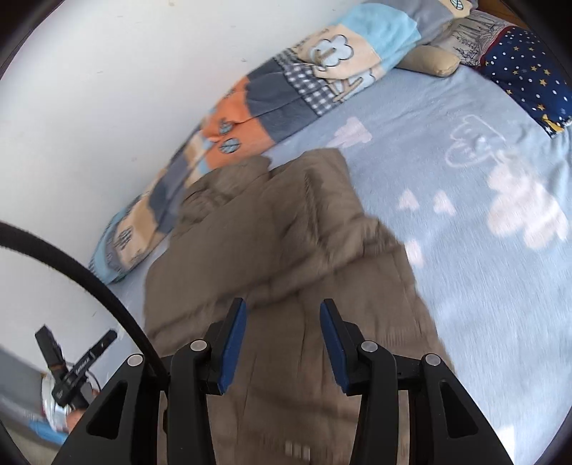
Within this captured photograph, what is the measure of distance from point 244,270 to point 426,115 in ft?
1.223

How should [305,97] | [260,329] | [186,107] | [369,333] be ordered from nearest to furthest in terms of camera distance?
[369,333], [260,329], [305,97], [186,107]

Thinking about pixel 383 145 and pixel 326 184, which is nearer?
pixel 326 184

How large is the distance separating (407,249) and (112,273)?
1.028 m

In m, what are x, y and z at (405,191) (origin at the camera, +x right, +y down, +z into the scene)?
(0.152, -0.067, 0.234)

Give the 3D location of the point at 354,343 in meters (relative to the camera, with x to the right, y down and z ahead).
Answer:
(0.028, 0.038, 0.077)

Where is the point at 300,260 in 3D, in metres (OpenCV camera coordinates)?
(0.019, 0.015, 0.225)

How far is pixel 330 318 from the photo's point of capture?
0.313ft

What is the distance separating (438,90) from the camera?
0.843ft

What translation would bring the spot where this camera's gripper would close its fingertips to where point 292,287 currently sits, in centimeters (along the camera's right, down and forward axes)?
(1.0, 0.6, 10.0)

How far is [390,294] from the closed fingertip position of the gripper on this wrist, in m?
0.096

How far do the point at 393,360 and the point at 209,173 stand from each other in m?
0.517

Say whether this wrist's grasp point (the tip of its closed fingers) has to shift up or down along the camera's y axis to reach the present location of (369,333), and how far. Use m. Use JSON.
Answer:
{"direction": "down", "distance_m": 0.033}

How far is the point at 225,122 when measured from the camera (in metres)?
0.462

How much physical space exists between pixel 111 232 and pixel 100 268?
0.564ft

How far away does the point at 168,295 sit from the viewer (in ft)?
1.048

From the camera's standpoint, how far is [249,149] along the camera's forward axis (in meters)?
0.481

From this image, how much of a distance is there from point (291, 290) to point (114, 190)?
1324mm

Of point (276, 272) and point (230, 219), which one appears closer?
point (276, 272)

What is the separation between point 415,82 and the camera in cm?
30.3

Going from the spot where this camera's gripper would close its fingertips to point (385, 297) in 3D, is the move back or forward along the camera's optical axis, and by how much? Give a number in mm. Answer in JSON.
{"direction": "forward", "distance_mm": 37}

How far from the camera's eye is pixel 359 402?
5.29 inches

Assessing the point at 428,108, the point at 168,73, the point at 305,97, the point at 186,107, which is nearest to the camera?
the point at 428,108

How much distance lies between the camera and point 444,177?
0.203 m

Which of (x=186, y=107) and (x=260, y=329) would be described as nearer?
(x=260, y=329)

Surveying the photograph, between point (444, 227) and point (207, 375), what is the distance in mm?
241

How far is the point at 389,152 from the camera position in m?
0.278
